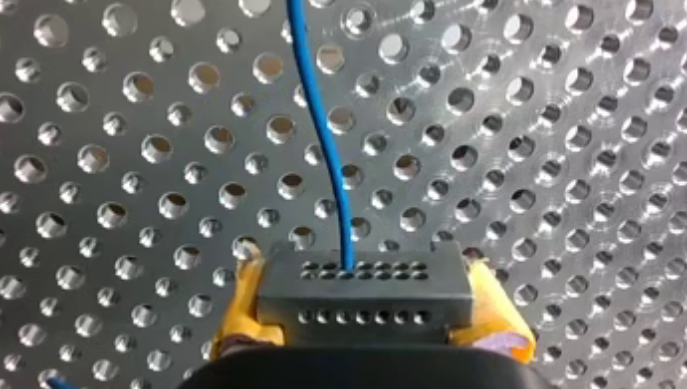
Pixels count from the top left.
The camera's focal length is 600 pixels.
Query: Does point (180, 40) appear deeper in the image than point (574, 304)?
Result: no
Query: Can you tell how far point (253, 190) is from the camera (cm)? No need to be exact. Reply in plain English.
Result: About 20 cm from the camera.
Query: Need depth of point (333, 236) from the camera. Report lengths in cm. No need to be exact. Reply in plain English.
Result: Looks like 21 cm.
Query: Tell me how far into the scene point (106, 294) sits, measured from the camera. Report lengths in cm. No need to be exact. Reply in plain English.
Result: Its depth is about 21 cm.
Query: What's the distance between point (180, 40) and point (333, 236) (cm)? No need to be exact. Reply in plain English.
Result: It's about 8 cm.
Query: Estimate the distance that separates point (596, 168) and point (253, 190). Report lengths in cm. No need to be exact. Reply in plain English.
Result: roughly 12 cm
Query: Compute the depth of point (596, 168) in camera coordinates. Report lengths in cm. No need to be exact. Reply in plain English.
Result: Estimated at 21 cm.
Query: How far are point (574, 304) and point (375, 96) from each other (cm)? No need to be exact. Reply in plain English.
Result: Looks like 12 cm.
